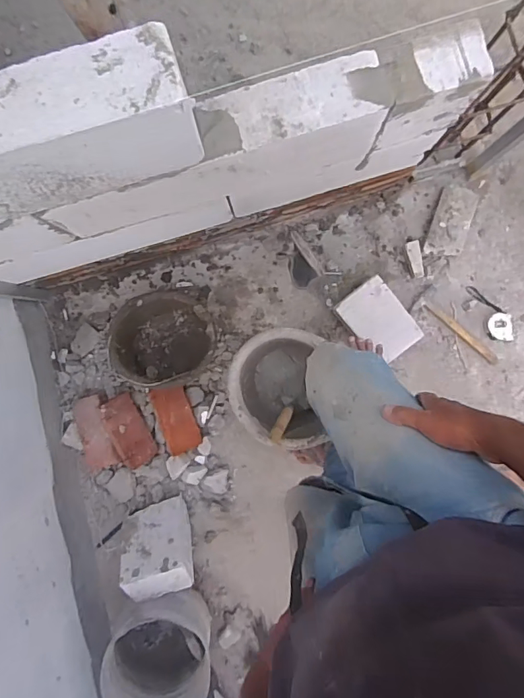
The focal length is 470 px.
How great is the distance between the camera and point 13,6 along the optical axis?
51.00 inches

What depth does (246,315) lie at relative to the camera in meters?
1.33

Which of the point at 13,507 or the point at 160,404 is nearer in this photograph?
the point at 13,507

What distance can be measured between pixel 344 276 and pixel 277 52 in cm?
65.9

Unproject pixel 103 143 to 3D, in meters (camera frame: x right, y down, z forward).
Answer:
(-0.204, -0.265, 0.586)

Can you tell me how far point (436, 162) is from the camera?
4.070ft

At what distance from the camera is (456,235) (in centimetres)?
126.5

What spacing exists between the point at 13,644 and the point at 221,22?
159.4 cm

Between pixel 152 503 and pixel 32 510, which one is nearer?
pixel 32 510

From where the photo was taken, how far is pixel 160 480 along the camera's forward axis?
1.34 m

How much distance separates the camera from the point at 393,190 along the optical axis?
1.26m

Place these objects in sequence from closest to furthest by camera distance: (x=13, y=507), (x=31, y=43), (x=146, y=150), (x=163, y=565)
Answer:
1. (x=146, y=150)
2. (x=13, y=507)
3. (x=163, y=565)
4. (x=31, y=43)

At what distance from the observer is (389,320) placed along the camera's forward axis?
1228 mm

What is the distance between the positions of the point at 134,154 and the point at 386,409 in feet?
1.60

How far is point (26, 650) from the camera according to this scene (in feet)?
3.21

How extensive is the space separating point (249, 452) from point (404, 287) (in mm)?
636

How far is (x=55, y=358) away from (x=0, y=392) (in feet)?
0.91

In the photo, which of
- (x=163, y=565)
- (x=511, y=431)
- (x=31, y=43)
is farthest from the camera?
(x=31, y=43)

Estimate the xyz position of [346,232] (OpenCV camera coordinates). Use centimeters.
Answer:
(23.7, -33.0, 130.6)

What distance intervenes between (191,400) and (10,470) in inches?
18.38

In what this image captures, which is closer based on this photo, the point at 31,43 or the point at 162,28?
the point at 162,28

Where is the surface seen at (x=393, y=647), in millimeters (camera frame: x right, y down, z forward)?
(80, 181, 297)

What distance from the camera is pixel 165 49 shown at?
0.52 m
